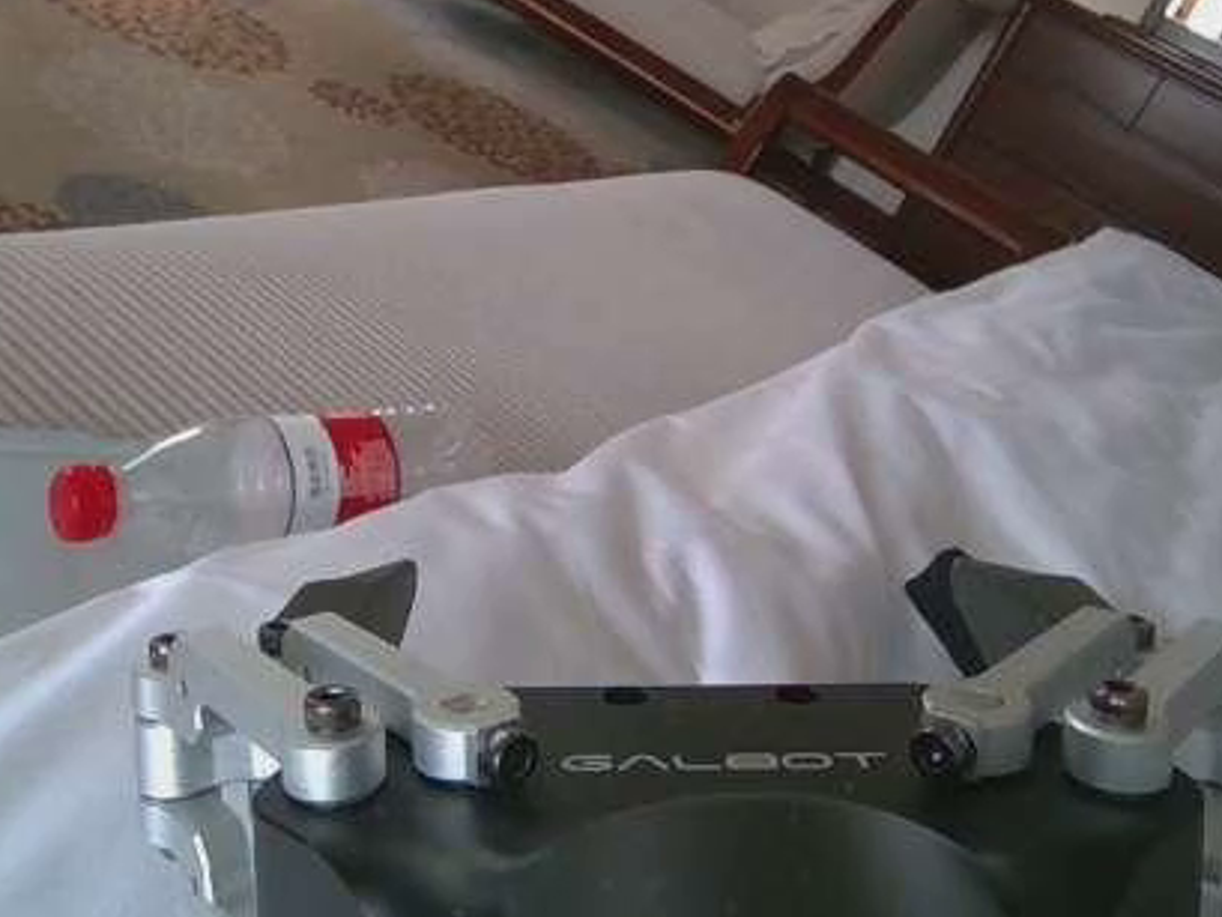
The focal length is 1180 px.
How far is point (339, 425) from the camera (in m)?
0.55
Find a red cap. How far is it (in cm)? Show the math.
Location: (85, 494)
Endpoints: (83, 467), (83, 542)
Apparent size = 542 - 467 = 75 px
Physical size ≈ 3.0 cm
Depth = focal length × physical size / apparent size = 1180 × 3.0 / 75 = 47.2 cm
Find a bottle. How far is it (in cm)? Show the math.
Location: (243, 479)
Endpoints: (52, 529), (455, 428)
Apparent size = √((455 - 52)² + (529 - 428)²) = 415 px
Physical size ≈ 19.5 cm
Depth = focal length × physical size / apparent size = 1180 × 19.5 / 415 = 55.4 cm
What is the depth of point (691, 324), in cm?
106.3
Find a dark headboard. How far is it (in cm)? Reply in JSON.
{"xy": [1086, 120], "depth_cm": 284.4}
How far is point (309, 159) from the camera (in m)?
2.16
